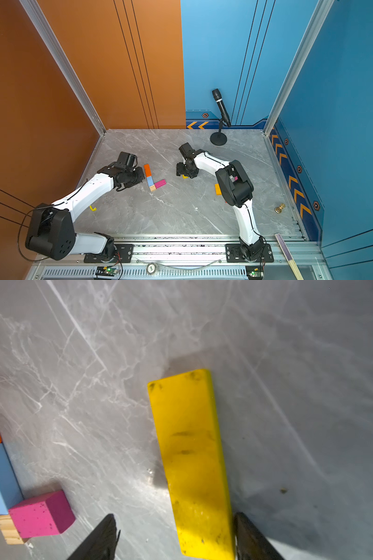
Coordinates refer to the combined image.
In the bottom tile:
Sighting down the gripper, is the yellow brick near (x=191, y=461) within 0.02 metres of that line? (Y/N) N
